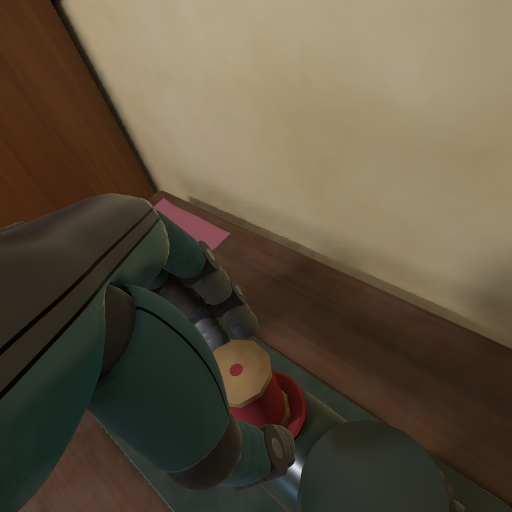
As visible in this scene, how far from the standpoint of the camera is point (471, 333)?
0.42 meters

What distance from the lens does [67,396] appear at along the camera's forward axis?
0.07 m

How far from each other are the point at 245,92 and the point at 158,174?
393 mm

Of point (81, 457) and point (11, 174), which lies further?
point (11, 174)

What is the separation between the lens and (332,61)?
1.194 ft

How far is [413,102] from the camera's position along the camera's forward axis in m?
0.34

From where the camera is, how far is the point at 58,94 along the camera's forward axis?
66.2 cm

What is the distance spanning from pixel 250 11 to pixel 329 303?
1.053ft

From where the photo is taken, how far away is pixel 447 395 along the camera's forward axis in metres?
0.38

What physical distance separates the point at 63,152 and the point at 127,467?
1.743 feet

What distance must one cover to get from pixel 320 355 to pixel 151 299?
375mm

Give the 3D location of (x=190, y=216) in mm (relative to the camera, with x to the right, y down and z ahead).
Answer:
(-107, -65, 662)

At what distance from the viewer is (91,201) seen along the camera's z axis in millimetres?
116

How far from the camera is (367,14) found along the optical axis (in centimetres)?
31.4

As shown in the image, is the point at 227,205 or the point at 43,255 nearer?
the point at 43,255

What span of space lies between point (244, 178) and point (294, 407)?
1.472 feet

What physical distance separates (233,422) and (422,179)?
0.34 metres

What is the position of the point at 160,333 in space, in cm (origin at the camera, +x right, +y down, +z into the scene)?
(-2.1, 1.7, 8.9)

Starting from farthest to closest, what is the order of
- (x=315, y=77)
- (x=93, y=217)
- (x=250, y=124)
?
1. (x=250, y=124)
2. (x=315, y=77)
3. (x=93, y=217)

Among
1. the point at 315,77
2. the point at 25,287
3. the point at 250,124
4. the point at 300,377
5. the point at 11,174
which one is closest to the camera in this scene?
the point at 25,287

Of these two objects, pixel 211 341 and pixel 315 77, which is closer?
pixel 211 341

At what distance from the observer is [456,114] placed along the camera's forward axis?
12.63 inches

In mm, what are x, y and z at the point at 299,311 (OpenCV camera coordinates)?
(52, 67, 487)
